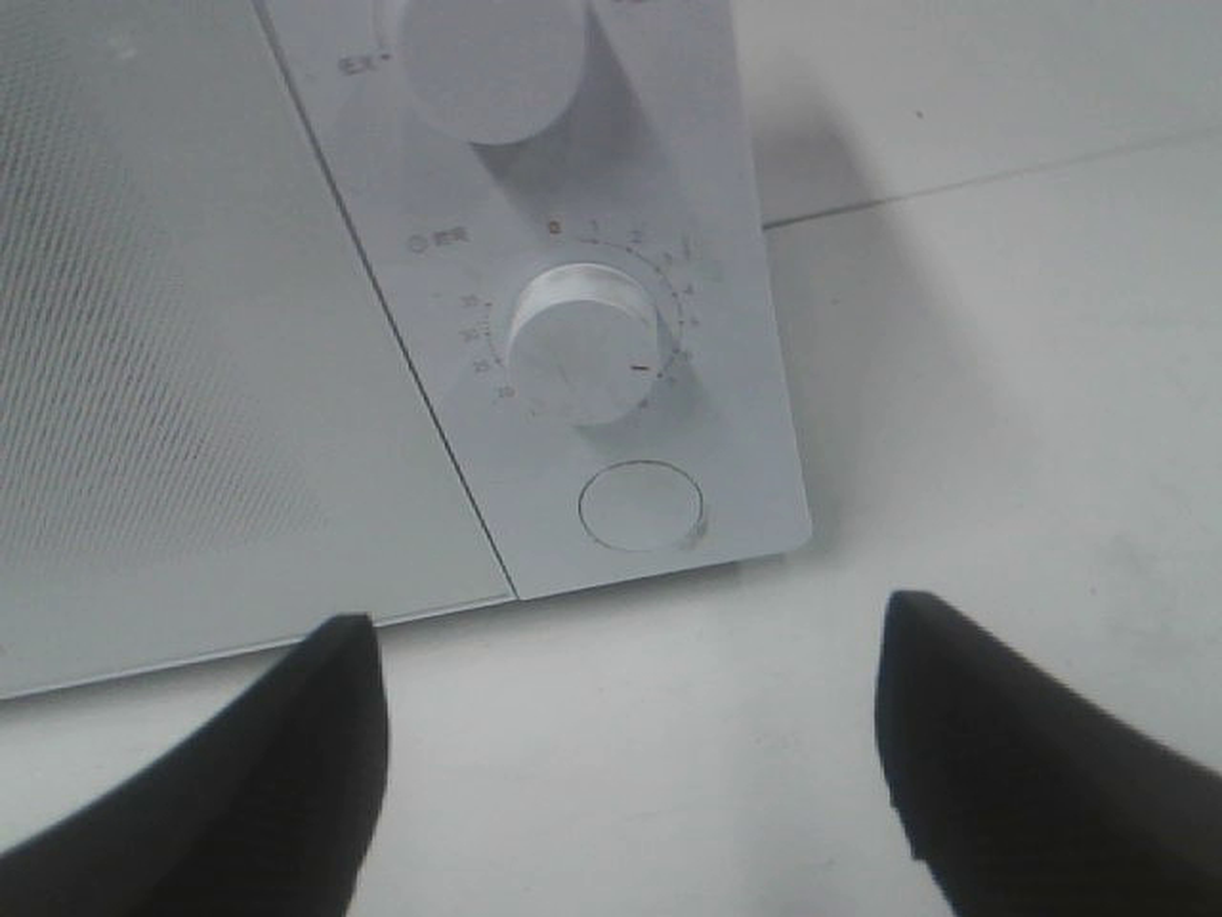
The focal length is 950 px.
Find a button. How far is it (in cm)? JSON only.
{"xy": [640, 509], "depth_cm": 27.4}
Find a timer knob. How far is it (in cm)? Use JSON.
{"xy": [585, 344], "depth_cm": 22.3}
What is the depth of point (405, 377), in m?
0.25
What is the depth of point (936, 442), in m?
0.34
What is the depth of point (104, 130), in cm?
21.5
